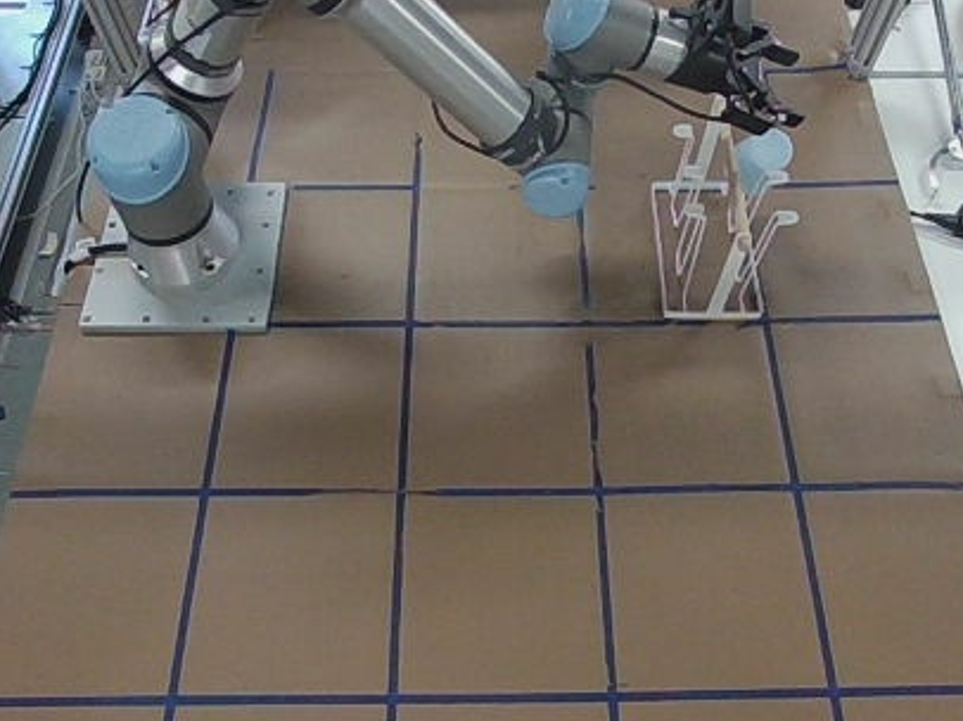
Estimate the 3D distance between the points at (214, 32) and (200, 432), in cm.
48.2
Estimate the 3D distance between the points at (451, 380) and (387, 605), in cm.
30.0
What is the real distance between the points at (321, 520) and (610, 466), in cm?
35.8
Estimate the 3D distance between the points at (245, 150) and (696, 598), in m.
0.916
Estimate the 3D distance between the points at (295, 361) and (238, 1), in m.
0.440
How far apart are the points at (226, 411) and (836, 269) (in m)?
0.847
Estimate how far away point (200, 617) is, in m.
0.990
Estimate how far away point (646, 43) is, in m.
0.974
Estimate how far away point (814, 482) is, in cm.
106.4
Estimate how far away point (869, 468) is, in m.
1.070
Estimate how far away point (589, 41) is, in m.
0.965
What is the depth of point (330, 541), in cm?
103.3
